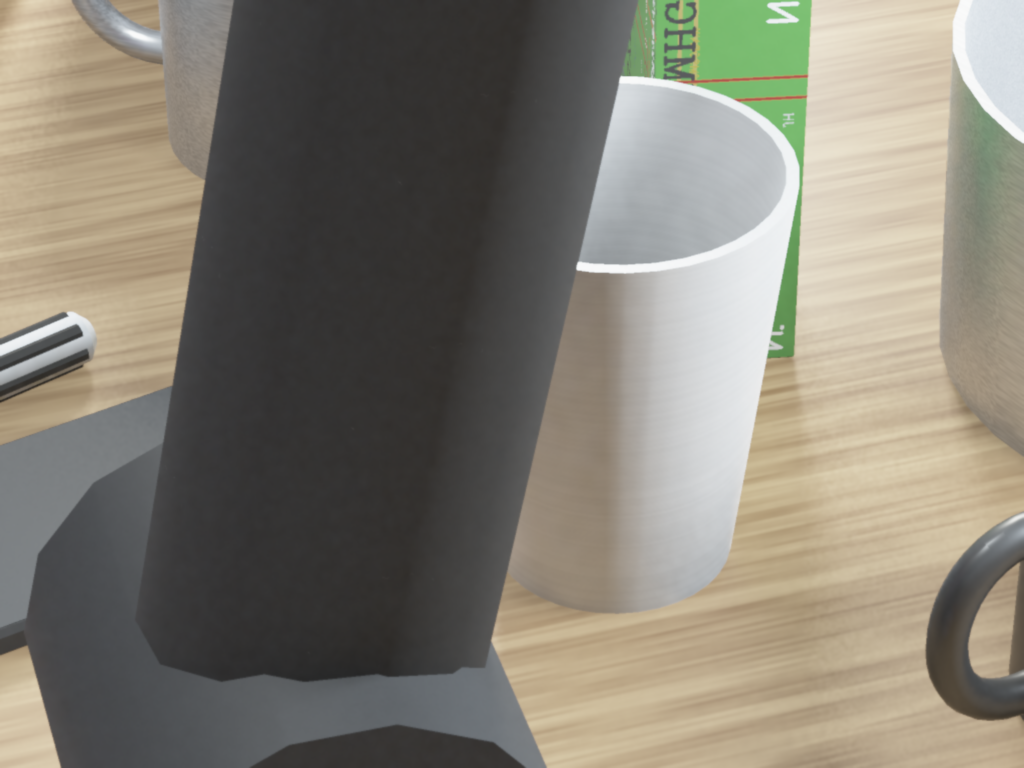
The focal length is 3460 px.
From where this photo was taken, how far away is the cup at (659, 354)?
Answer:
About 81.2 centimetres
Using depth, how far is the spot at pixel (299, 104) from the cup at (659, 354)?
Answer:
About 23.9 centimetres
From this vantage point, how far off is the spot at pixel (251, 596)?
Answer:
About 63.8 centimetres
For the log: distance between the spot at pixel (640, 127) and the spot at pixel (288, 670)?
Answer:
About 26.2 centimetres
Does the spot at pixel (299, 104) appear closer to the camera than the spot at pixel (640, 127) in this picture?
Answer:
Yes
